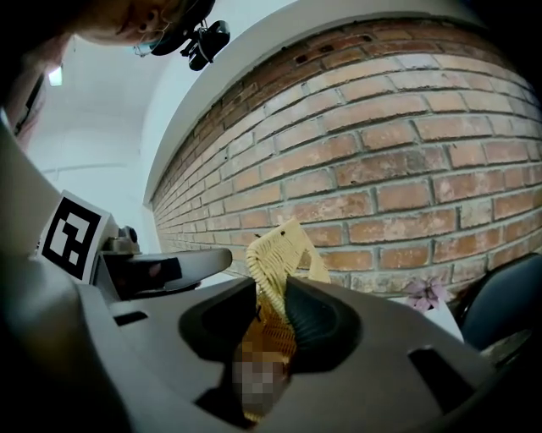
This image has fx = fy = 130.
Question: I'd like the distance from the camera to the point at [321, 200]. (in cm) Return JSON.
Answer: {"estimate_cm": 25.4}

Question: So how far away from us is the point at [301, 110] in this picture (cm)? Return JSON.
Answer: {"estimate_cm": 24.1}

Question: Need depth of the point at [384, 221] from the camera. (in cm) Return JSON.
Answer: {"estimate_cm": 19.1}

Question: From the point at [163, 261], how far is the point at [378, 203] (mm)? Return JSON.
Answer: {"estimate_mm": 310}

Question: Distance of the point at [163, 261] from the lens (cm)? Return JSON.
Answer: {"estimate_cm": 8.3}

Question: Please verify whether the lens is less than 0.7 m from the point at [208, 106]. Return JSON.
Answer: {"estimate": true}

